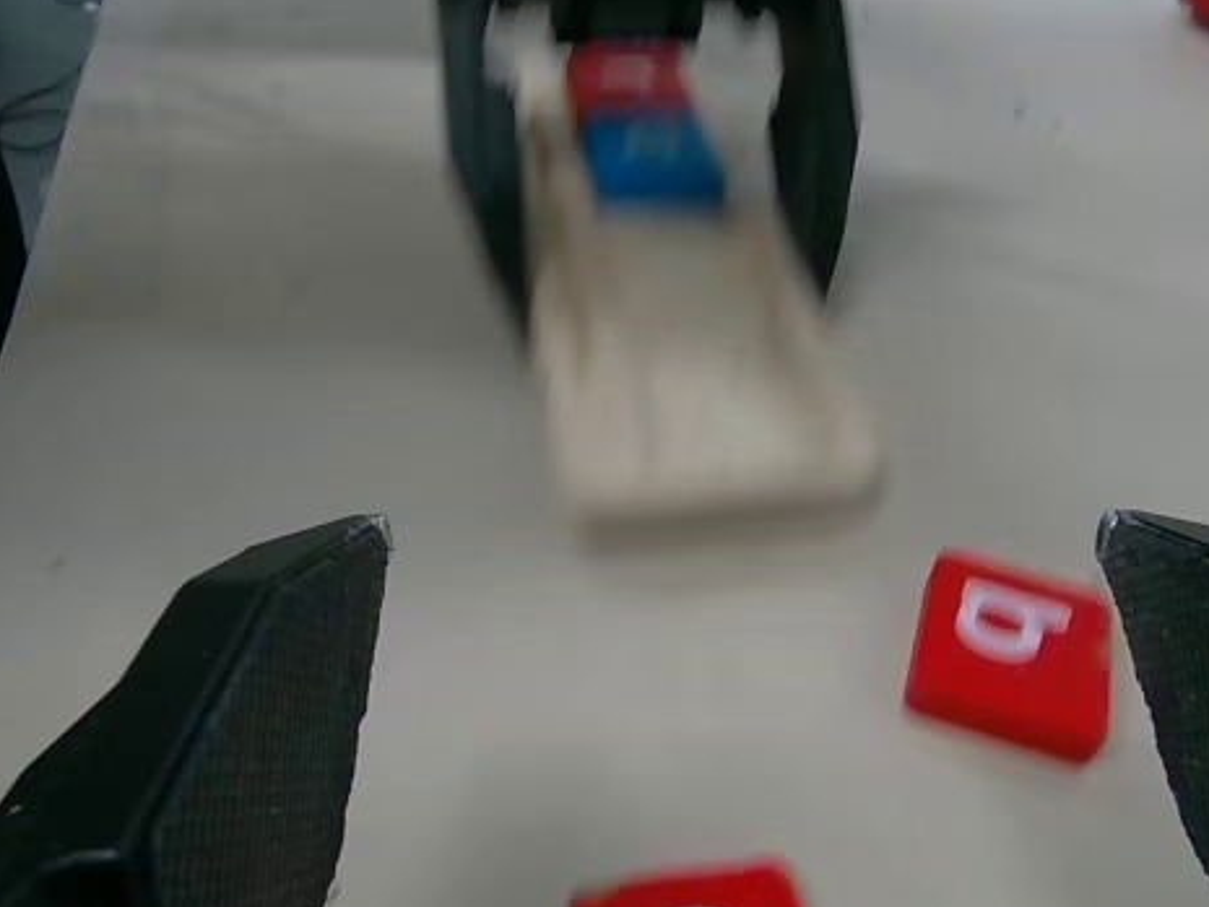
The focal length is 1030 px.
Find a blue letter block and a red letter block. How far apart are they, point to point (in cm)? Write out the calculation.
Blue letter block: pixel (653, 159), depth ≈ 24.0 cm
Red letter block: pixel (627, 79), depth ≈ 25.9 cm
Gap across the image ≈ 2.6 cm
Depth gap = 25.9 − 24.0 = 1.9 cm
Total distance = √(gap across the image² + depth gap²) = √(2.6² + 1.9²) = 3.2 cm
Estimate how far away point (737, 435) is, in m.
0.200
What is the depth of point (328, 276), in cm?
23.5
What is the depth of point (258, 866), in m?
0.068
